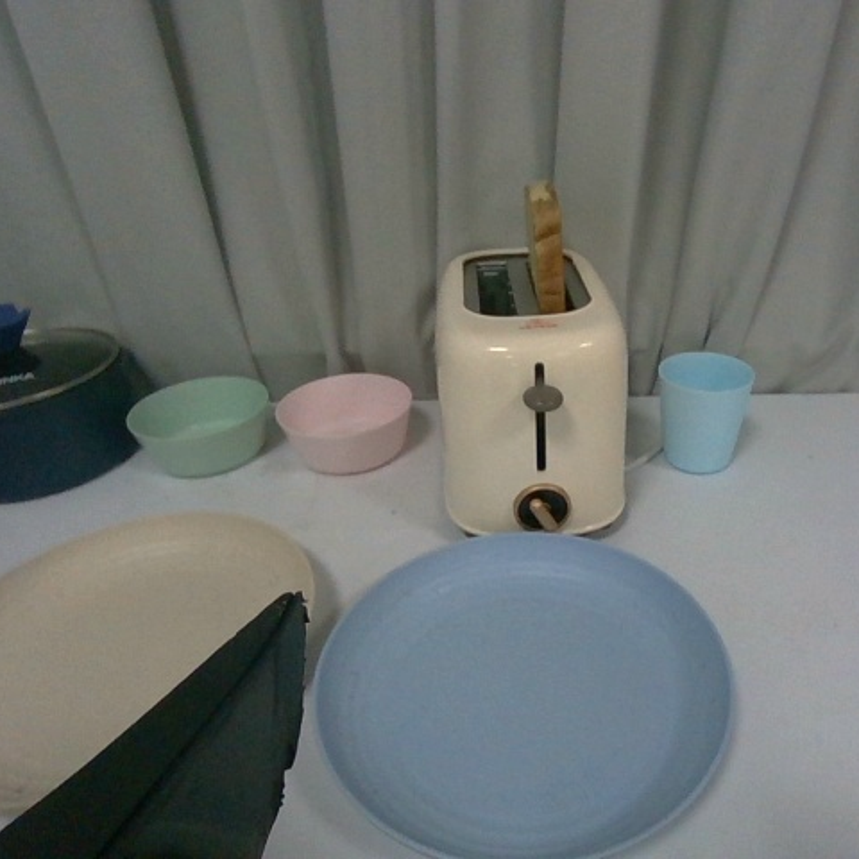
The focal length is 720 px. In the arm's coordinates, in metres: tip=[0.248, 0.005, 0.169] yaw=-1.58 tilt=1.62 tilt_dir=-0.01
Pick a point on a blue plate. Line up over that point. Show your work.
Blue plate: at (523, 689)
Spot straight below the gripper: below the picture
Gap right in the picture ≈ -0.009 m
Gap up in the picture ≈ 0.218 m
Picture right, in the arm's axes = (cos(yaw), sin(yaw)) = (cos(-1.58), sin(-1.58)) = (-0.009, -1.000)
Picture up, in the arm's axes = (-sin(yaw), cos(yaw)) = (1.000, -0.009)
Move = gap right * picture right + gap up * picture up = -0.009 * (-0.009, -1.000) + 0.218 * (1.000, -0.009) = (0.218, 0.007) m
Goal = tip + move = (0.248, 0.005) + (0.218, 0.007) = (0.466, 0.012) m
Distance to move = sqrt(0.218^2 + 0.007^2) = 0.218 m
Lined up before the move (within 0.02 m)? 0.218 >= 0.02, so no
